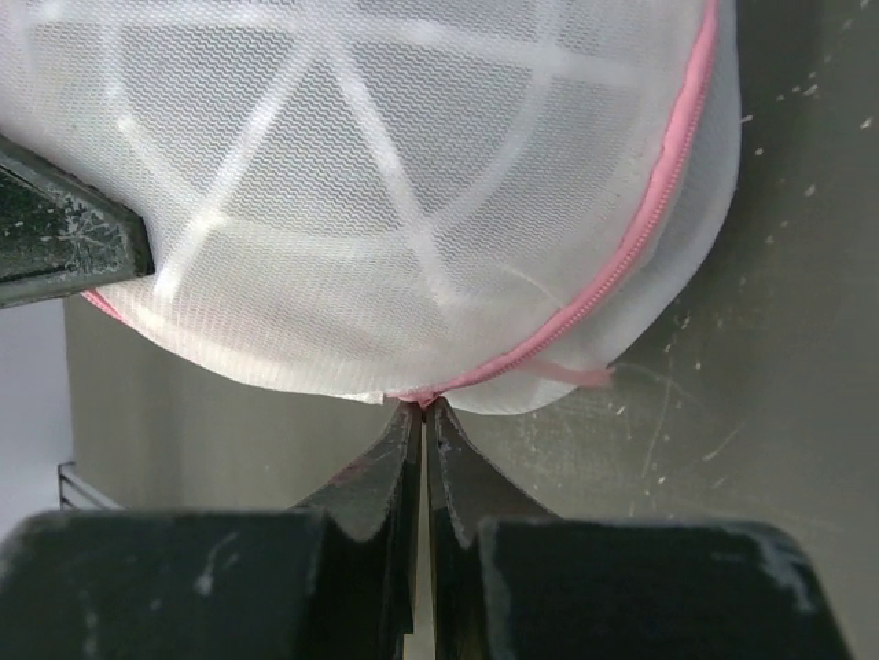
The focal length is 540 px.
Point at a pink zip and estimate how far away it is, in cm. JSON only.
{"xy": [691, 102], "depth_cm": 11.3}
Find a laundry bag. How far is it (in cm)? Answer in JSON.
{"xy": [414, 200], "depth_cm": 10.9}
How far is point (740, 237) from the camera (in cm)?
17.1
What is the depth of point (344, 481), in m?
0.088
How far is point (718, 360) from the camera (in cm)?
17.8
